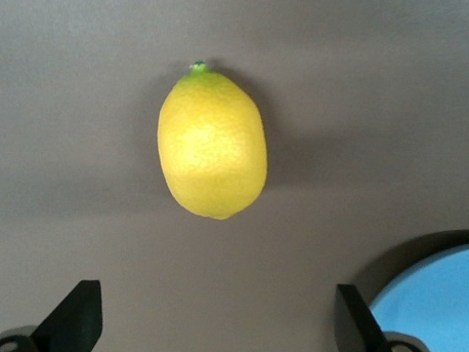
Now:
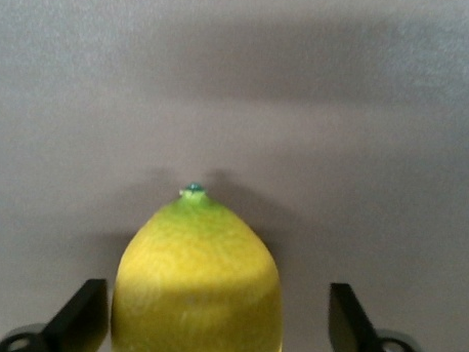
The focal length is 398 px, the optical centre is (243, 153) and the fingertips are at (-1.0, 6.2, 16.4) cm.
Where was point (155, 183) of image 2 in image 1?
[175, 74]
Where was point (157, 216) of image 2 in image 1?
[178, 82]
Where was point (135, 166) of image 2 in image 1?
[160, 60]
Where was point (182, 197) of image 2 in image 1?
[192, 69]
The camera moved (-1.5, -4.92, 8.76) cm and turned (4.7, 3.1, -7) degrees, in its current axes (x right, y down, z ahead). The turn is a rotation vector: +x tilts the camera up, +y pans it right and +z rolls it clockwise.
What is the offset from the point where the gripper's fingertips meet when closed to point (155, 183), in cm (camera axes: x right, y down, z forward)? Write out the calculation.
Match in image 1: (175, 74)
Lens distortion: small
Corrected for the turn = (175, 74) rotated by (-4.7, -3.1, 7) degrees = (162, 98)
Shift in y = 98 - 183 = -85 px
Pixels from centre = 98 - 153 = -55 px
Depth = (focal length × move down - pixels from centre × move ahead) / shift = (398 × (-4.92) - (-55) × 8.76) / (-85) = (-1958.16 - (-481.8)) / (-85) = -1476.36 / (-85) = 17.4 cm
Right of the camera = (x - centre x) × depth / focal length = (155 - 243) × 17.4 / 398 = -3.8 cm
Down from the camera = (y - centre y) × depth / focal length = (183 - 153) × 17.4 / 398 = 1.3 cm
From the fingertips = (right, down, depth) - fingertips = (-3.8, 1.3, 17.4) - (-1.0, 6.2, 16.4) = (-2.8, -4.9, 1.0) cm
Is that point where the fingertips would close? no
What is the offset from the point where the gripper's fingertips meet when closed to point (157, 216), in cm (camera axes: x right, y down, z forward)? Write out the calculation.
Match in image 1: (178, 82)
Lens distortion: small
Corrected for the turn = (178, 82) rotated by (-4.7, -3.1, 7) degrees = (164, 106)
Shift in y = 106 - 216 = -110 px
Pixels from centre = 106 - 153 = -47 px
Depth = (focal length × move down - pixels from centre × move ahead) / shift = (398 × (-4.92) - (-47) × 8.76) / (-110) = (-1958.16 - (-411.72)) / (-110) = -1546.44 / (-110) = 14.1 cm
Right of the camera = (x - centre x) × depth / focal length = (157 - 243) × 14.1 / 398 = -3.0 cm
Down from the camera = (y - centre y) × depth / focal length = (216 - 153) × 14.1 / 398 = 2.2 cm
From the fingertips = (right, down, depth) - fingertips = (-3.0, 2.2, 14.1) - (-1.0, 6.2, 16.4) = (-2.0, -4.0, -2.3) cm
Is that point where the fingertips would close? no
